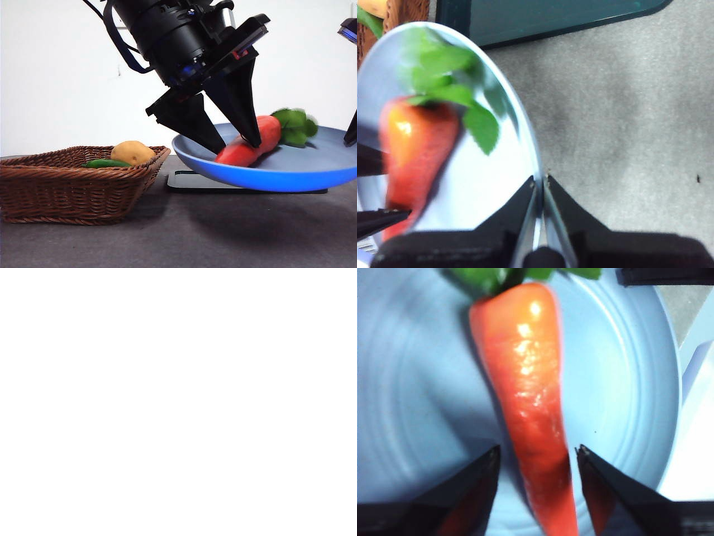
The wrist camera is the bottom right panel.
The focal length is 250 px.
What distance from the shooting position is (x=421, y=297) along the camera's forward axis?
13.8 cm

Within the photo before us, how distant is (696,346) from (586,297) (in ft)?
0.697

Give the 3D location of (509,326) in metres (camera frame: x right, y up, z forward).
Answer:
(-0.014, 0.035, 0.116)

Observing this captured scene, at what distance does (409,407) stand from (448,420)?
0.82 inches

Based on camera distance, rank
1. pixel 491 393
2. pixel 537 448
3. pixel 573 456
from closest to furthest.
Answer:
pixel 537 448 < pixel 491 393 < pixel 573 456

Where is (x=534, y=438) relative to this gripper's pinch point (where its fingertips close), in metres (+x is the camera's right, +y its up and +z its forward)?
(-0.003, 0.008, -0.005)

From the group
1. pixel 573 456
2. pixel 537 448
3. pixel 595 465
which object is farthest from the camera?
pixel 573 456

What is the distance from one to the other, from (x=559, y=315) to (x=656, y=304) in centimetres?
7.9

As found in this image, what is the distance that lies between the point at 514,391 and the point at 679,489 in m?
0.238

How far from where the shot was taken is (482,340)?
121mm

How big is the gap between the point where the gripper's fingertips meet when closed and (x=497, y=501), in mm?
45

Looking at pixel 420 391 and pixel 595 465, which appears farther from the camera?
pixel 420 391

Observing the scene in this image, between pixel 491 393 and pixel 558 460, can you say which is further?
pixel 491 393

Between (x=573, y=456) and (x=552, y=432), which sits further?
(x=573, y=456)

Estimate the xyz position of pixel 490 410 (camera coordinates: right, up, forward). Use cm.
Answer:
(-3.0, -0.5, 15.4)

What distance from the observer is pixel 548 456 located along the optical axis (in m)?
0.131

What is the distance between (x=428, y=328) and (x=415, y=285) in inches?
0.89

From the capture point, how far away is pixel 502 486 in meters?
0.153

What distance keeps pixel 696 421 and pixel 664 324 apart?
152 mm

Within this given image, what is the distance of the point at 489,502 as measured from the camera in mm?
111

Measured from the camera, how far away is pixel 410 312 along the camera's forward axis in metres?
0.136

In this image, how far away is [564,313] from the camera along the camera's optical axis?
0.176 meters

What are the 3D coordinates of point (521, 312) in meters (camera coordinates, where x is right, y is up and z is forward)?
(-0.008, 0.041, 0.116)

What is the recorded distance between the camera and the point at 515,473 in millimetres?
155

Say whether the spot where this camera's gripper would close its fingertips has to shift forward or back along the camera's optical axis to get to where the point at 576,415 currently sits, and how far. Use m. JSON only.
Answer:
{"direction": "forward", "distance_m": 0.045}

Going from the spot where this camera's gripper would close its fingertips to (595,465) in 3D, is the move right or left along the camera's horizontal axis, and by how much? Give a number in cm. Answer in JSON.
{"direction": "right", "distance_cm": 2.3}

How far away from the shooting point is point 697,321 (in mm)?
321
